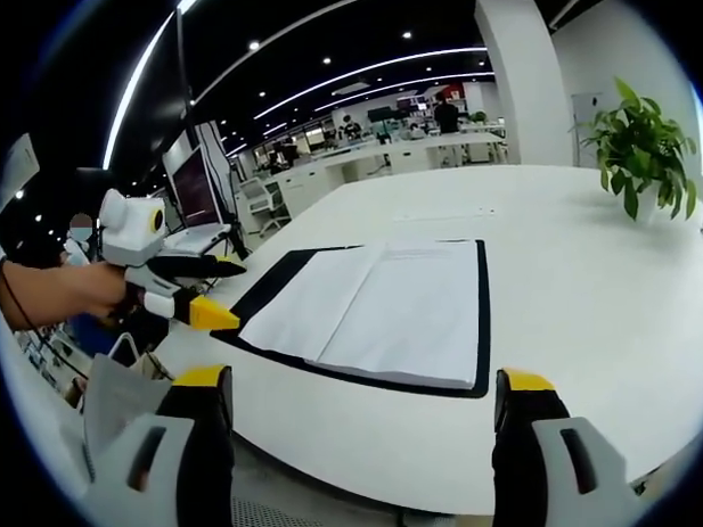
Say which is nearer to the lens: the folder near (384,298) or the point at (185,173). the folder near (384,298)
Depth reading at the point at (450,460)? approx. 142 millimeters
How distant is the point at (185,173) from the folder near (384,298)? approx. 704 millimeters
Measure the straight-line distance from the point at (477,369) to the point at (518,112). approx. 2759 millimeters
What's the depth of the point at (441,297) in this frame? approx. 308 millimeters
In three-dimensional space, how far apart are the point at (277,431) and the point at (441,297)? approx. 268 millimeters
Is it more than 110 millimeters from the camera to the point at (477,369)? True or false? true
